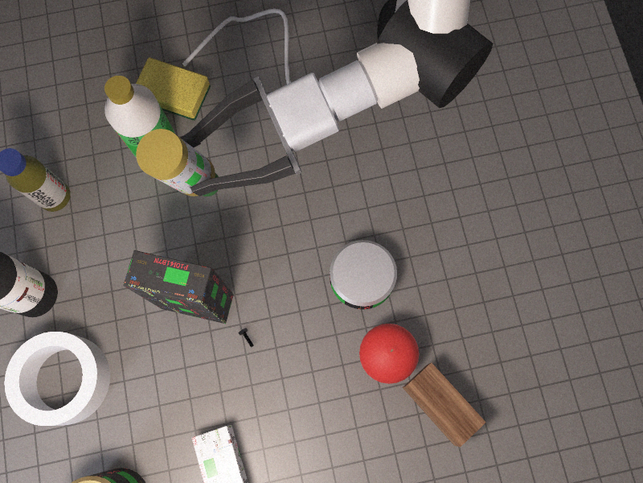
Q: What's the z-distance of the sponge at (x=175, y=88) from the camera?
A: Approx. 89.4 centimeters
Q: Please tell me the depth of the bottle at (x=133, y=111) as seen from the camera.
A: Approx. 76.6 centimeters
Q: Order point (x=280, y=297) and the box at (x=179, y=286) by distance to the camera: which is closest?
A: The box at (x=179, y=286)
